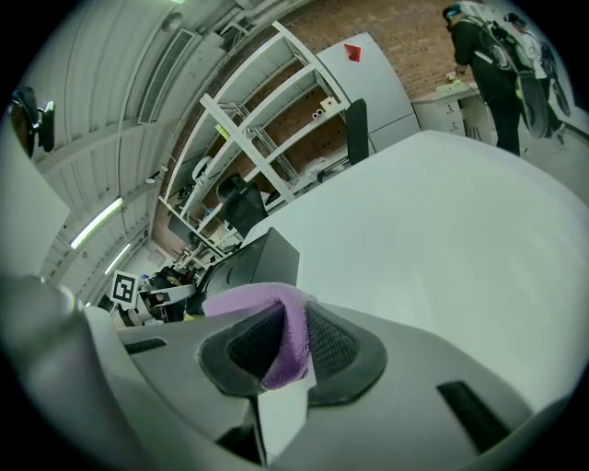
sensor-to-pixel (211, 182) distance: 2.2m.
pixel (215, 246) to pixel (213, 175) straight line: 1.5m.
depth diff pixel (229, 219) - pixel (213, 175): -0.9m.
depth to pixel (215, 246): 2.7m.
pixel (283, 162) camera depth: 1.9m.
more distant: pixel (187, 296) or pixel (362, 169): Pixel (362, 169).
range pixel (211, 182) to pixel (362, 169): 2.6m.
